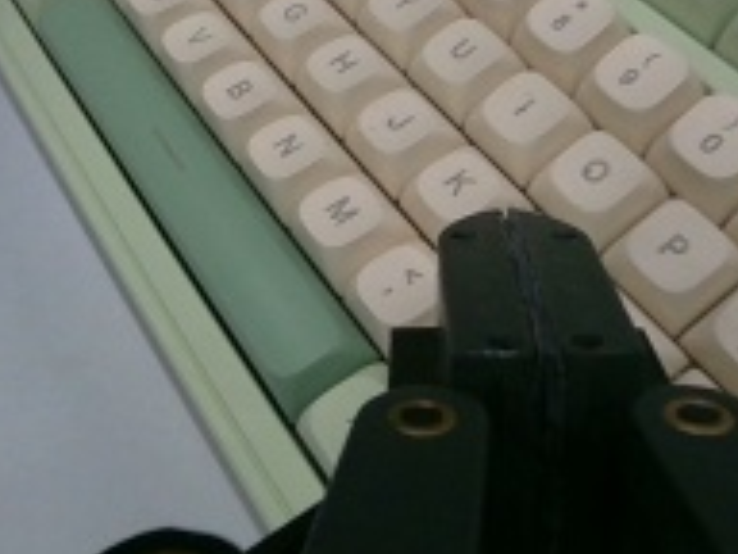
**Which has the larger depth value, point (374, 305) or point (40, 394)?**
Point (40, 394)

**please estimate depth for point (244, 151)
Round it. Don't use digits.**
Sixteen centimetres

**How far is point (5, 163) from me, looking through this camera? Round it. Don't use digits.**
Twenty-one centimetres

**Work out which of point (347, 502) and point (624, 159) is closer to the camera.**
Point (347, 502)

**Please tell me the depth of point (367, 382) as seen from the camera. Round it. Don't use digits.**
Thirteen centimetres

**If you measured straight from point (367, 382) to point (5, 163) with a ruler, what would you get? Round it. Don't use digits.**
Twelve centimetres

